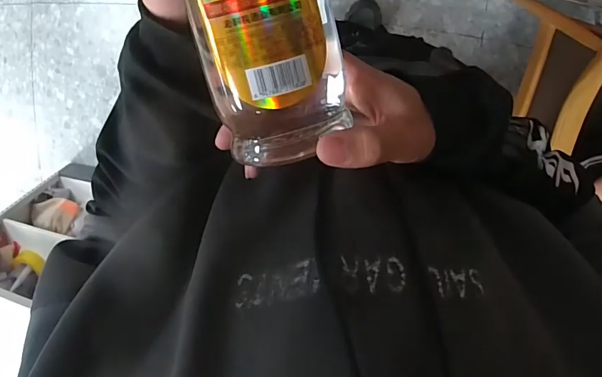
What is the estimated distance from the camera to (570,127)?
2.198 ft

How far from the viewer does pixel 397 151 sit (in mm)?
236

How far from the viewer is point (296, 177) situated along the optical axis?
0.894ft

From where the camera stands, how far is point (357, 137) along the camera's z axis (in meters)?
0.221

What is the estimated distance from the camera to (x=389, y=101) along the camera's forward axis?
0.808 ft

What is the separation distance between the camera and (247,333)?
7.82 inches

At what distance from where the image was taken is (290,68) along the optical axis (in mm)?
202
